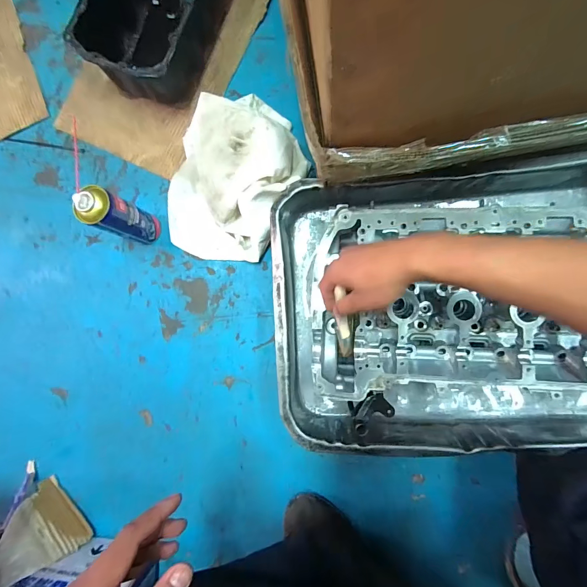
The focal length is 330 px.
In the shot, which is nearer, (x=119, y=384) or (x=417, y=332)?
(x=417, y=332)

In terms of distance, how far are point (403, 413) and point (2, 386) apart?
2.776 feet

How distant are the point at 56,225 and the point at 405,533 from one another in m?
0.914

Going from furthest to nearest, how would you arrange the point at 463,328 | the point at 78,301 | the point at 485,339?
the point at 78,301 > the point at 485,339 > the point at 463,328

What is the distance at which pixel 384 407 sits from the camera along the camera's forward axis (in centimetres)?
47.3

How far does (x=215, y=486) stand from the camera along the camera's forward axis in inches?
24.92

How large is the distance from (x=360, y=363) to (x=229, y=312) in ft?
0.939

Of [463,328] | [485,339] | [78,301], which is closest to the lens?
[463,328]

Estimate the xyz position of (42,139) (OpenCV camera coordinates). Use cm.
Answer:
(-55.2, -33.8, 72.4)

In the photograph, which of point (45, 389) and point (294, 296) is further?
point (45, 389)

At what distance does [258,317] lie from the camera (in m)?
0.639

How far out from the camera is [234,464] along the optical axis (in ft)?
2.077

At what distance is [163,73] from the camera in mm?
575

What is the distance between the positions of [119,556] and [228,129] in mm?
611

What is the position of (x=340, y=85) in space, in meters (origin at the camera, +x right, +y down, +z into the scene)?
(0.045, -0.200, 0.317)

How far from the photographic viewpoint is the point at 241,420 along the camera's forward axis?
63.4cm

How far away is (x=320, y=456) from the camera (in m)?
0.612

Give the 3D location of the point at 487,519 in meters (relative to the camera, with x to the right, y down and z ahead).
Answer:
(0.340, 0.396, 0.575)

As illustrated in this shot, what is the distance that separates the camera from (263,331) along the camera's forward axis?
635 mm

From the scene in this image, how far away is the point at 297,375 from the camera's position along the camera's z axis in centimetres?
61.1

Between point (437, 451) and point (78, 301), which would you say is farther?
point (78, 301)

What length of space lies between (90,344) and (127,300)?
0.124 metres

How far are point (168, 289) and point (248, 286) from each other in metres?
0.165
